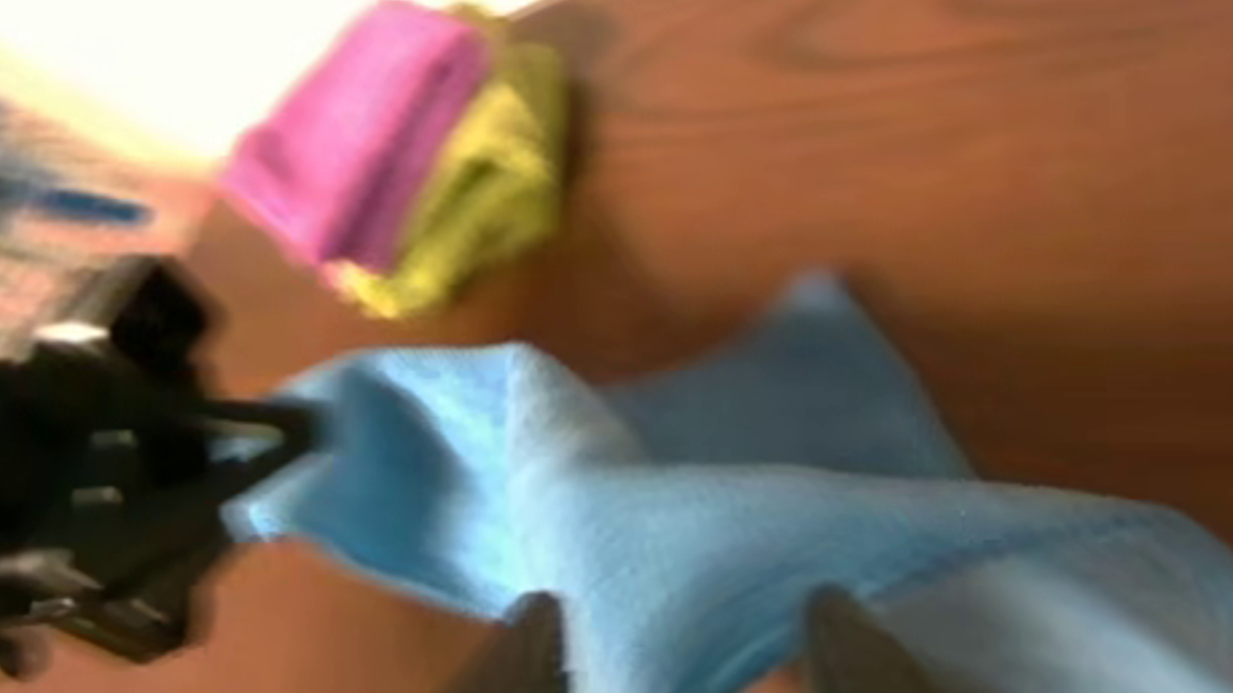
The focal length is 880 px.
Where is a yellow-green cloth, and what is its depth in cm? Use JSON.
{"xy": [482, 216], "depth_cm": 46.1}
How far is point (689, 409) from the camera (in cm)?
34.2
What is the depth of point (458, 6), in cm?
50.6
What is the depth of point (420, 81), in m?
0.450
